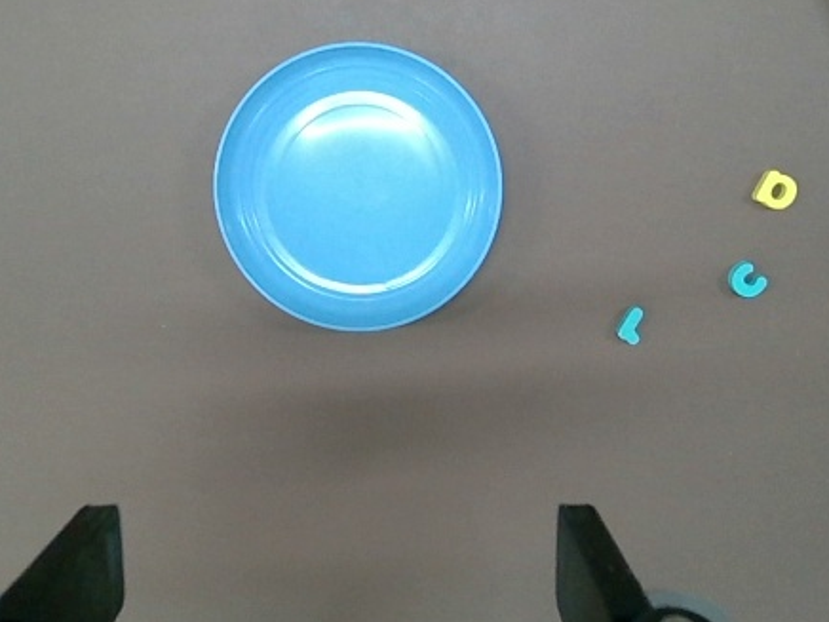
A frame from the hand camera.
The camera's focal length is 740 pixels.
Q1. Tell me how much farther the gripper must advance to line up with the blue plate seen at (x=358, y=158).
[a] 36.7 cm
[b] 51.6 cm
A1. [a]

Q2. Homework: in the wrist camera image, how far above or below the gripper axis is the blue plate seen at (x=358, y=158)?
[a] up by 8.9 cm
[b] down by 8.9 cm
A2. [a]

